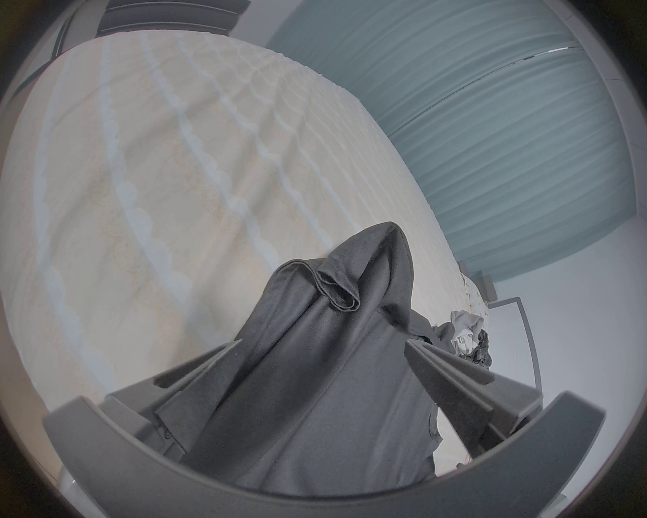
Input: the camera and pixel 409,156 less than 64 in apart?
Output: yes
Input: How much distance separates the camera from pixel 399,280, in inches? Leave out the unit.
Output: 7.8
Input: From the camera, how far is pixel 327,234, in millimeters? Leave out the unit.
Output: 211
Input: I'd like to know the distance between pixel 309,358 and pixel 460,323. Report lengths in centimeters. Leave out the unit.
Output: 65.1
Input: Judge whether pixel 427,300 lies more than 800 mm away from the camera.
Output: no
